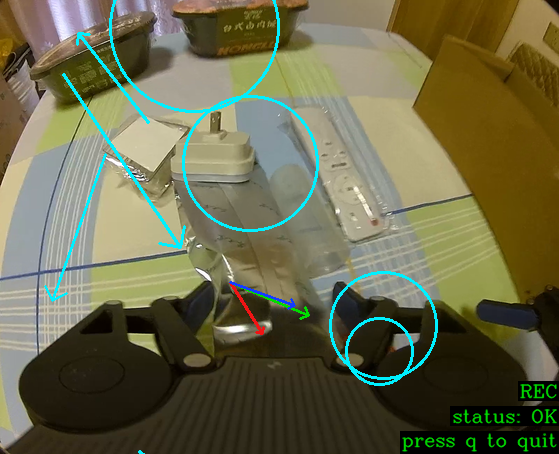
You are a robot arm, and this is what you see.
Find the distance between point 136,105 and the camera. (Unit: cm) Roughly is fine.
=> 27 centimeters.
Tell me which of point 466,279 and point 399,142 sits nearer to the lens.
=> Point 466,279.
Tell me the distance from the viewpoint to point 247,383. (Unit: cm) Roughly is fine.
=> 5 centimeters.
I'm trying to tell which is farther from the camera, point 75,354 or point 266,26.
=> Point 266,26.
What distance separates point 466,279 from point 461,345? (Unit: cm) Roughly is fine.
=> 20 centimeters.
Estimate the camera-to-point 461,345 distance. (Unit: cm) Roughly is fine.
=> 6 centimeters.
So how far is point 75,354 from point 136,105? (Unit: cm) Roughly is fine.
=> 32 centimeters.
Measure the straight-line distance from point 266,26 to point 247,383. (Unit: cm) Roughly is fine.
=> 41 centimeters.
